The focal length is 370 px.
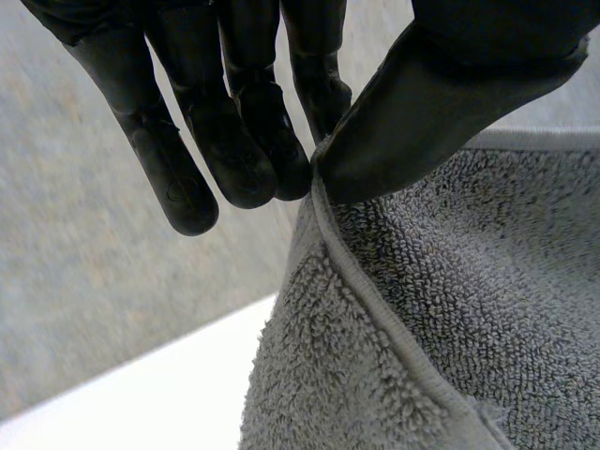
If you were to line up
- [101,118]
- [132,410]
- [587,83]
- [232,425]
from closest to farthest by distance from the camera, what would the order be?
[232,425]
[132,410]
[101,118]
[587,83]

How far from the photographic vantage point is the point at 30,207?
0.52 meters

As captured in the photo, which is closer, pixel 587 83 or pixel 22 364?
pixel 22 364

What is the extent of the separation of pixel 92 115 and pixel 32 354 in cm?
36.4

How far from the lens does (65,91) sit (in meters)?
0.53

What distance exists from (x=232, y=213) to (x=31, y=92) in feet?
1.09

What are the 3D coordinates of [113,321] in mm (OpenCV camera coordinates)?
(-294, 146, 575)

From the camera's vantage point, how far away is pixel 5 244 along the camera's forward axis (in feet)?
1.69

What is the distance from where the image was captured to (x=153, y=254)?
59.0 cm

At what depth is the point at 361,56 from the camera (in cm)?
70.7

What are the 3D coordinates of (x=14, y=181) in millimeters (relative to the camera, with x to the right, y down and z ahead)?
(-403, -66, 513)

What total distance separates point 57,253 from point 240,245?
0.28 meters

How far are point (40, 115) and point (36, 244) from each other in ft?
0.60

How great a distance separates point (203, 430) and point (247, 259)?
318 mm

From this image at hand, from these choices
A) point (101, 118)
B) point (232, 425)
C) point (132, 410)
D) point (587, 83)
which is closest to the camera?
point (232, 425)

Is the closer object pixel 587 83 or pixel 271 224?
pixel 271 224

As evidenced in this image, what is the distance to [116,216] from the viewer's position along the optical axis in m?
0.57

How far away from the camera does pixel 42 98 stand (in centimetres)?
51.8

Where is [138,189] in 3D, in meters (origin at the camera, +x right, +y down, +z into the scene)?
(-0.255, -0.060, 0.575)

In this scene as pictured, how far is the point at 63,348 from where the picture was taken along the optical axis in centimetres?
55.1

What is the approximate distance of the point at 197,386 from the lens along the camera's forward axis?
0.45 metres

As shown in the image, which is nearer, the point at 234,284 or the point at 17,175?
the point at 17,175

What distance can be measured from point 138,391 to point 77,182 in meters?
0.31
